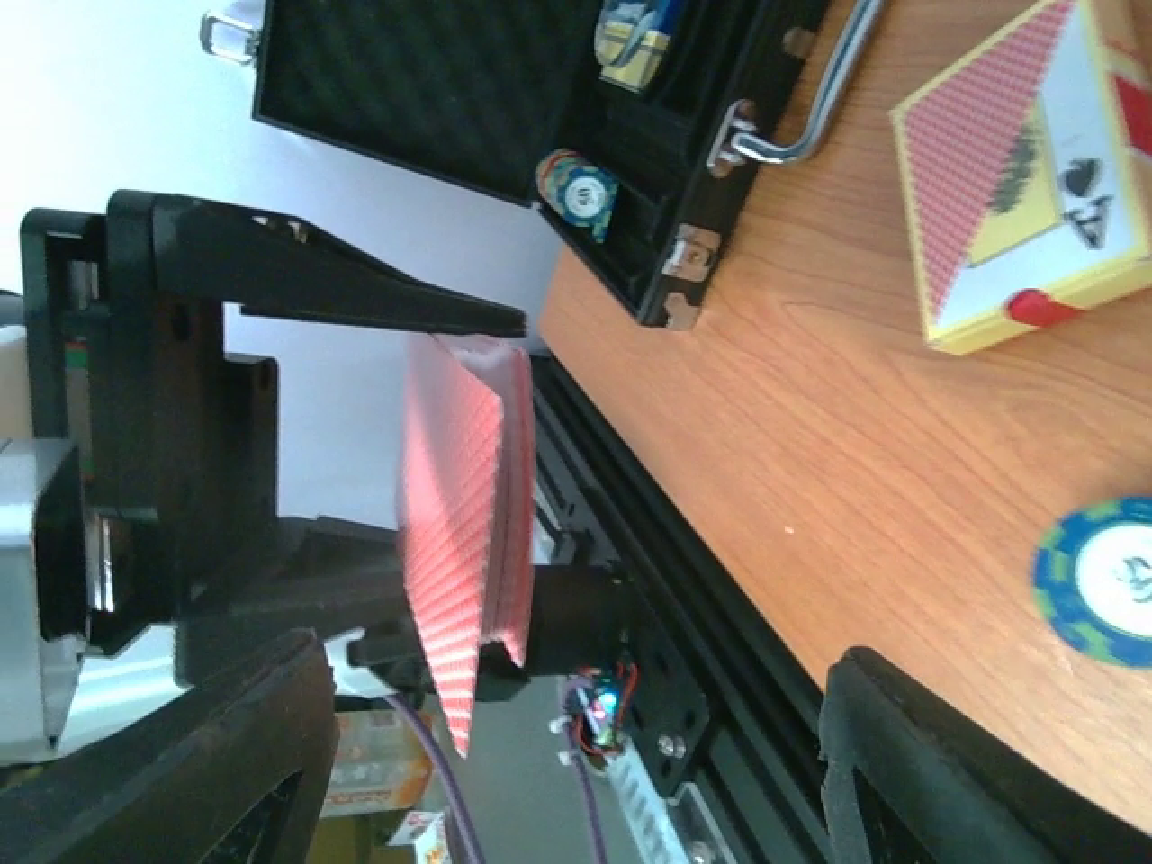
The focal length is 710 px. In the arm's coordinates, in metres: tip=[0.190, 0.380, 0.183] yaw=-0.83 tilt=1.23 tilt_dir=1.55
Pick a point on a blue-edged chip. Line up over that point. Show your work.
Blue-edged chip: at (1093, 558)
Spot straight below the gripper: (584, 680)
Gap right in the picture ~ -0.016 m (measured in the arm's xy plane; from this camera angle, the point appears right of the landing spot)
Gap up in the picture ~ 0.024 m
Picture right, in the arm's axes = (cos(yaw), sin(yaw)) = (cos(-0.83), sin(-0.83)) = (0.675, -0.738)
Picture up, in the arm's axes = (-sin(yaw), cos(yaw)) = (0.738, 0.675)
Move = gap right * picture right + gap up * picture up = -0.016 * (0.675, -0.738) + 0.024 * (0.738, 0.675) = (0.007, 0.028) m
New position = tip + move = (0.190, 0.380) + (0.007, 0.028) = (0.197, 0.408) m
Distance to move = sqrt(0.007**2 + 0.028**2) = 0.029 m
Lined up to begin with (within 0.02 m)? 0.029 >= 0.02, so no
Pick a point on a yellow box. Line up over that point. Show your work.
Yellow box: at (1026, 143)
Spot straight below the gripper: (584, 680)
Gap right in the picture ~ -0.013 m (measured in the arm's xy plane; from this camera angle, the point appears right of the landing spot)
Gap up in the picture ~ 0.145 m
Picture right, in the arm's axes = (cos(yaw), sin(yaw)) = (cos(-0.83), sin(-0.83)) = (0.675, -0.738)
Picture up, in the arm's axes = (-sin(yaw), cos(yaw)) = (0.738, 0.675)
Move = gap right * picture right + gap up * picture up = -0.013 * (0.675, -0.738) + 0.145 * (0.738, 0.675) = (0.098, 0.107) m
New position = tip + move = (0.190, 0.380) + (0.098, 0.107) = (0.288, 0.487) m
Distance to move = sqrt(0.098**2 + 0.107**2) = 0.145 m
Lined up to begin with (within 0.02 m)? 0.145 >= 0.02, so no
